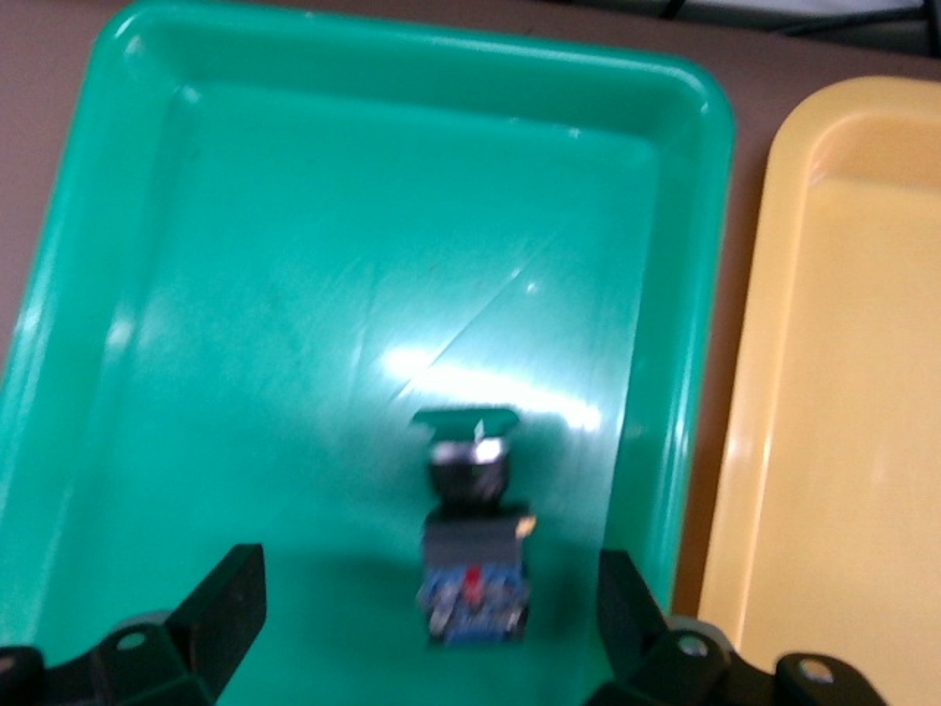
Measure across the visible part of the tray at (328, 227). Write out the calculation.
True size ≈ 24.8 cm
Edge pixels: (18, 327), (695, 410)
Size in the image = √((695 - 18)² + (410 - 327)²) = 682 px
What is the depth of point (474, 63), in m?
0.214
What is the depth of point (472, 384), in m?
0.224
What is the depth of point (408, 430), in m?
0.223
